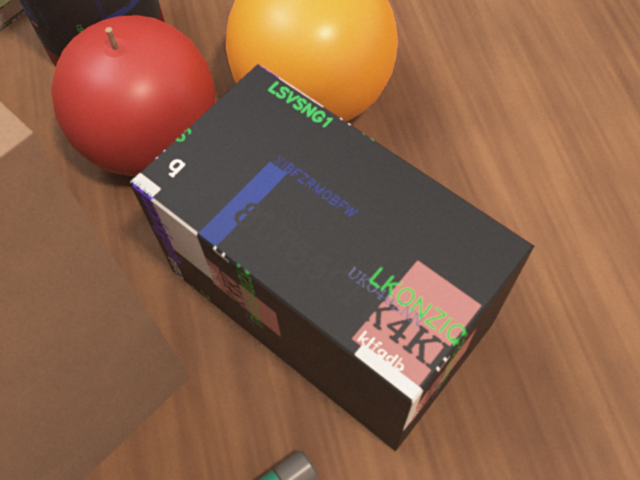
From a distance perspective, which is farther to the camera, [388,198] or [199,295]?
[199,295]

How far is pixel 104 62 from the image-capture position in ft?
0.95

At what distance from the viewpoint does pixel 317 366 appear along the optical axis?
26.3 cm

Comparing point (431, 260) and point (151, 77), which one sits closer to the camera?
point (431, 260)

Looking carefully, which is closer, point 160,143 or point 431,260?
point 431,260

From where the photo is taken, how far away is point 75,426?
244 millimetres

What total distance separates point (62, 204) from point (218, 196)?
8.5cm

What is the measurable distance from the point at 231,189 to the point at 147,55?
0.08 metres

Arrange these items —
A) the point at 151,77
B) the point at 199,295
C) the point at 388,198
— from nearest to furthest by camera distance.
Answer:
the point at 388,198, the point at 151,77, the point at 199,295

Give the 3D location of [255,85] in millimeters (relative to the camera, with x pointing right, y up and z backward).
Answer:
(-23, 55, -266)

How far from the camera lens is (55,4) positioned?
0.32 m

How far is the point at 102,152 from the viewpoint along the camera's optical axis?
0.984ft

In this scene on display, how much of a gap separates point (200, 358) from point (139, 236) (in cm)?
6.4

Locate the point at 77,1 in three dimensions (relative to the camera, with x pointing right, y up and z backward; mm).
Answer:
(-103, 102, -316)

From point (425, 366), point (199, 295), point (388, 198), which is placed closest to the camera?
point (425, 366)

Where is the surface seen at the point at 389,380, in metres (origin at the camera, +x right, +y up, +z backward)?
(0.020, -0.041, -0.217)

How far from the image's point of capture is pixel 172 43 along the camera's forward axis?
0.30 m

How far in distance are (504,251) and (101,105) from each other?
6.41 inches

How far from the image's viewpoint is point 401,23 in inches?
14.79

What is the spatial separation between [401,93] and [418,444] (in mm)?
165

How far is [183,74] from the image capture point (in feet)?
0.98

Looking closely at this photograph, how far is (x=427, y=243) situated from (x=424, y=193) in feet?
0.06

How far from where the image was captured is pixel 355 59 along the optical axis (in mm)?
297
